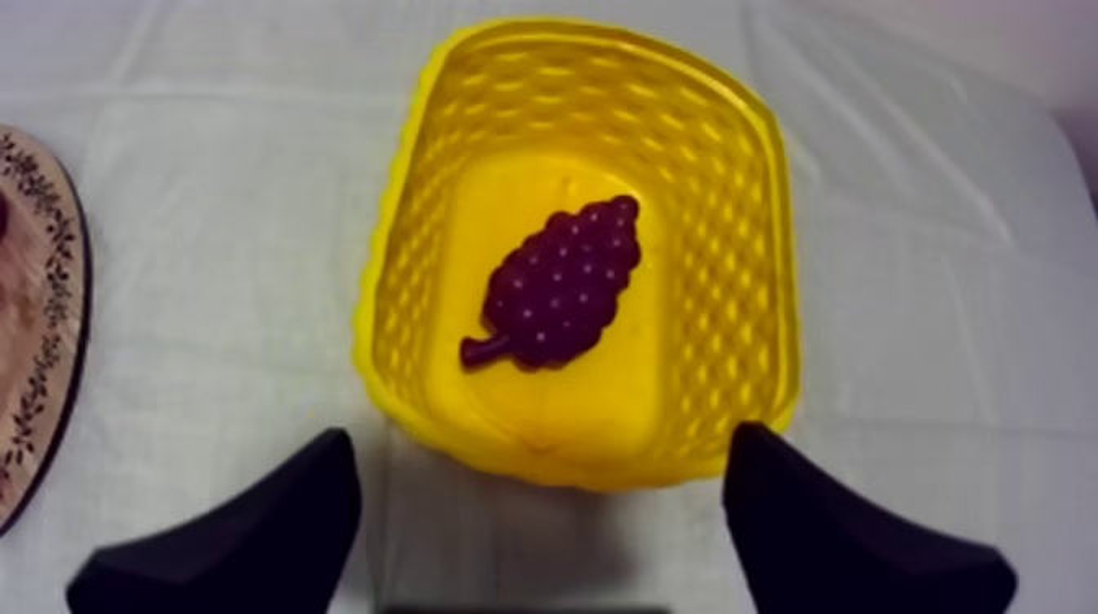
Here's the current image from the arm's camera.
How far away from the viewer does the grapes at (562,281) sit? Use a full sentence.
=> The grapes at (562,281) appear at a camera distance of 313 mm.
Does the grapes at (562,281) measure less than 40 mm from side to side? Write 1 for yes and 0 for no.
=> 0
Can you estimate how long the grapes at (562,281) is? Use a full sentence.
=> The actual length of the grapes at (562,281) is close to 94 mm.
